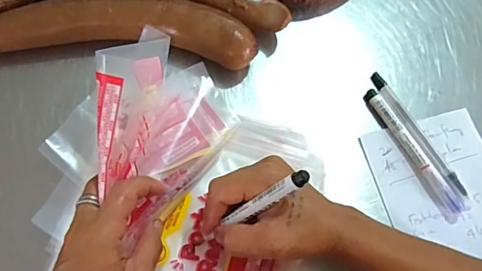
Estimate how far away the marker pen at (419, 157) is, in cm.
42.3
